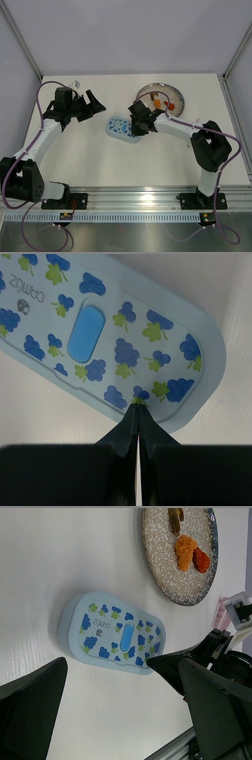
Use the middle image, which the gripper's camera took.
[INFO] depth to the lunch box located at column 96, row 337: 0.14 m
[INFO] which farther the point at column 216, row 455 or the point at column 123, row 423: the point at column 123, row 423
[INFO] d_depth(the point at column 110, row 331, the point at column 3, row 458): 0.10 m
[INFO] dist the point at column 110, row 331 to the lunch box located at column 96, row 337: 0.01 m
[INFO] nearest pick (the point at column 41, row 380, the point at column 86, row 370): the point at column 86, row 370
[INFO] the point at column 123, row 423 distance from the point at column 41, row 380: 0.16 m
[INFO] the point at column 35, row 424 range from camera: 0.27 m
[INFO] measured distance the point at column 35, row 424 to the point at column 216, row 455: 0.27 m
